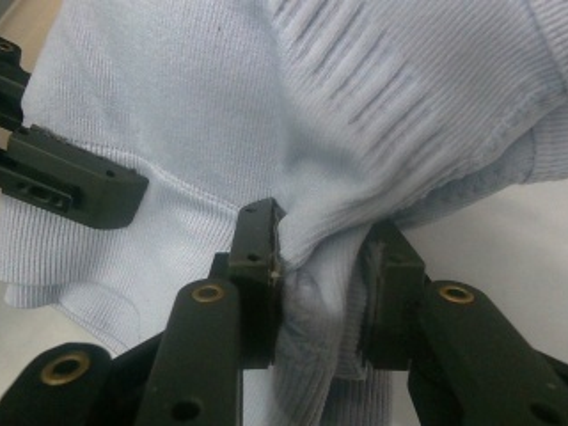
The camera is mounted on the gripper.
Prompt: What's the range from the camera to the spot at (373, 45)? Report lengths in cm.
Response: Looks like 6.8 cm.

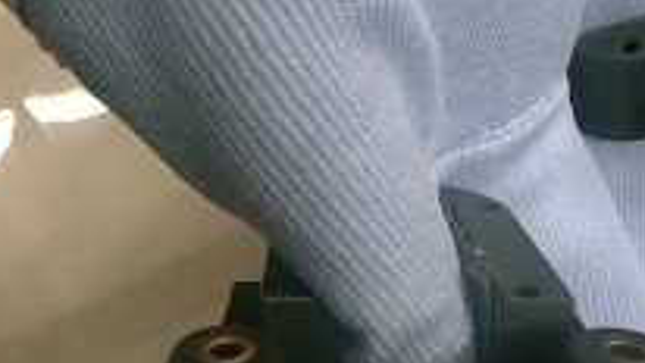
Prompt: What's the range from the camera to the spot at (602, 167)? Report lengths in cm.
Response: Looks like 13.5 cm.

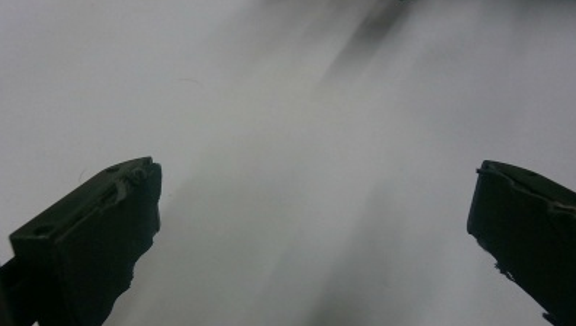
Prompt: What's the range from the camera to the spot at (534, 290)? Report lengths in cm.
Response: Looks like 7.0 cm.

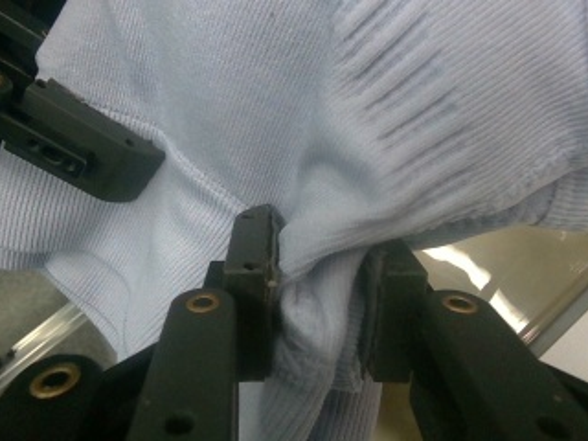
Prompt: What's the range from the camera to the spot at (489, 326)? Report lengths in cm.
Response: Looks like 6.7 cm.

